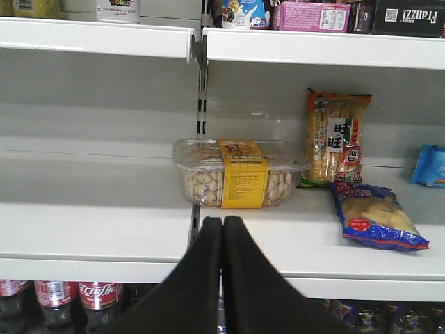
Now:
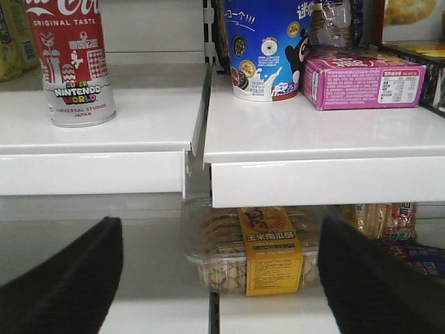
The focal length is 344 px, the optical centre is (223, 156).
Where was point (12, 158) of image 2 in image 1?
[77, 26]
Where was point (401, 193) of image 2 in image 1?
[322, 59]
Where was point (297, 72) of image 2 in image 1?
[268, 12]
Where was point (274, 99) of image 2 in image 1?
[251, 28]
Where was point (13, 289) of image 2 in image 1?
on the gripper
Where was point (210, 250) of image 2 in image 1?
[195, 162]
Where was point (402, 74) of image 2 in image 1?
[335, 8]
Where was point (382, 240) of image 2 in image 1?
[333, 181]
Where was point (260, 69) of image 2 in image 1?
[242, 6]
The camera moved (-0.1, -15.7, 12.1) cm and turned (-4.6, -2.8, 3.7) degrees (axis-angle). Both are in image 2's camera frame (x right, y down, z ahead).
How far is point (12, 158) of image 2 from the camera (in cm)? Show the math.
In image 1: (77, 26)
Lens distortion: small
Corrected for the turn = (77, 26) rotated by (4.6, 2.8, -3.7) degrees = (83, 6)
Parallax in y = 6 − 158 = -152 px
Pixels from centre = 6 − 156 = -150 px
Depth = (focal length × move down − pixels from centre × move ahead) ÷ parallax = (344 × (-15.7) − (-150) × 12.1) ÷ (-152) = (-5400.8 − (-1815)) ÷ (-152) = -3585.8 ÷ (-152) = 23.6 cm
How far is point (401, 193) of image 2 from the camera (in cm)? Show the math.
In image 1: (322, 59)
Lens distortion: small
Corrected for the turn = (322, 59) rotated by (4.6, 2.8, -3.7) degrees = (336, 20)
Parallax in y = 20 − 193 = -173 px
Pixels from centre = 20 − 156 = -136 px
Depth = (focal length × move down − pixels from centre × move ahead) ÷ parallax = (344 × (-15.7) − (-136) × 12.1) ÷ (-173) = (-5400.8 − (-1645.6)) ÷ (-173) = -3755.2 ÷ (-173) = 21.7 cm
